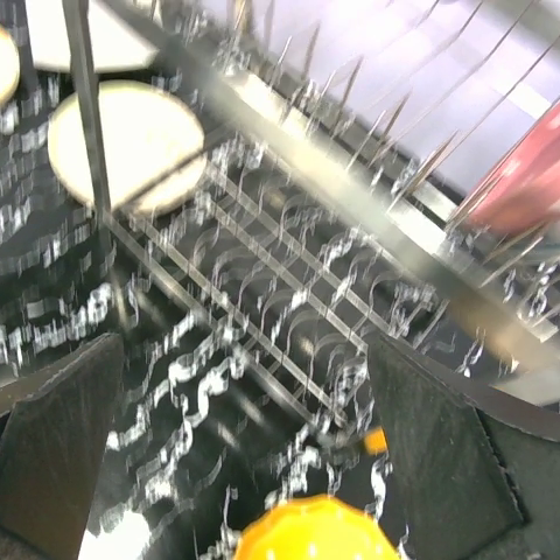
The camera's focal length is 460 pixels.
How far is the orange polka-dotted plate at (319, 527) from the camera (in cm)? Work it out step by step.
Physical size ≈ 13.9 cm
Edge pixels: (247, 527), (379, 527)
Size in the image = 379 − 247 = 132 px
Distance from the camera = focal length × physical size / size in the image = 460 × 13.9 / 132 = 48.4 cm
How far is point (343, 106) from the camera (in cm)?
76.3
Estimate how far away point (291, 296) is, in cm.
60.6
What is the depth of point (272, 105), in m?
0.233
